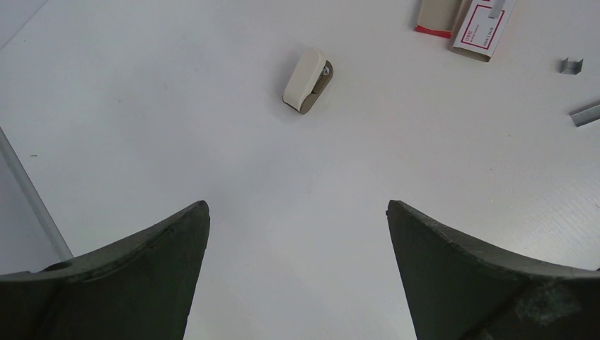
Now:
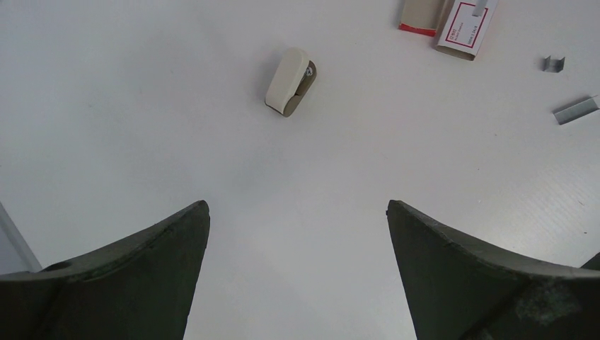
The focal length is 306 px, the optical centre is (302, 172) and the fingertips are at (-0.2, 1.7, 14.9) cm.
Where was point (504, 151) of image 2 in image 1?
[518, 152]
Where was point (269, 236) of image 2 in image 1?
[280, 234]
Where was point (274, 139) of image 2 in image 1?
[291, 137]
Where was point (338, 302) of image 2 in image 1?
[348, 299]
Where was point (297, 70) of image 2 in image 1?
[314, 69]
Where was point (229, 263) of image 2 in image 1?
[239, 260]
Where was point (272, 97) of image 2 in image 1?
[290, 95]
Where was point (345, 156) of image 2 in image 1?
[359, 155]
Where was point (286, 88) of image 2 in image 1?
[303, 87]
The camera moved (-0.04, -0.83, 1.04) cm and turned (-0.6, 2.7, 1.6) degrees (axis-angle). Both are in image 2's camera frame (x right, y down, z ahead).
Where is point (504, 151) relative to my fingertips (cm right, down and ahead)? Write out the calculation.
Match in image 1: (518, 152)
Lens distortion: small
Corrected for the turn = (518, 152) rotated by (0.6, -2.7, -1.6) degrees = (497, 144)
Parallax in x = 497 − 504 = -7 px, too small to triangulate
Depth by eye ≈ 29.3 cm
Right of the camera ≈ 19.6 cm
Down from the camera ≈ -2.1 cm
From the fingertips = (right, down, depth) − fingertips = (19.6, -2.1, 29.3) − (-0.2, 1.7, 14.9) = (19.8, -3.8, 14.4) cm
Would closing now pinch that exact spot? no
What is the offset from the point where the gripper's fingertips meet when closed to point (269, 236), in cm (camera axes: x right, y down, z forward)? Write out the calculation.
Match in image 1: (280, 234)
Lens distortion: small
Corrected for the turn = (280, 234) rotated by (0.6, -2.7, -1.6) degrees = (267, 232)
Parallax in y = 232 − 236 = -4 px, too small to triangulate
Depth by eye ≈ 32.7 cm
Right of the camera = (x − centre x) × depth / focal length = (269 − 302) × 32.7 / 306 = -3.5 cm
Down from the camera = (y − centre y) × depth / focal length = (236 − 172) × 32.7 / 306 = 6.8 cm
From the fingertips = (right, down, depth) − fingertips = (-3.5, 6.8, 32.7) − (-0.2, 1.7, 14.9) = (-3.3, 5.1, 17.8) cm
Would closing now pinch that exact spot? no
